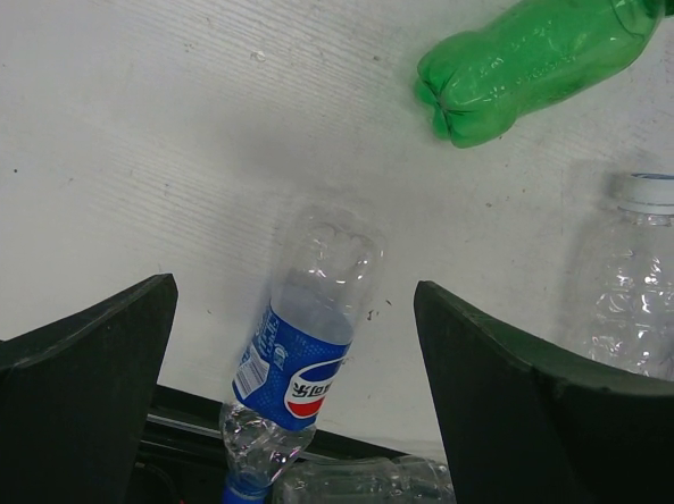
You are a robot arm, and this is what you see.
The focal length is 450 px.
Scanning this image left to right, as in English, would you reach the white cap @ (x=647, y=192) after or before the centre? after
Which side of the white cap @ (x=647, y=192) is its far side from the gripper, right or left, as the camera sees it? right
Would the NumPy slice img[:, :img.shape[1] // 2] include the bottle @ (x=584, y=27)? no
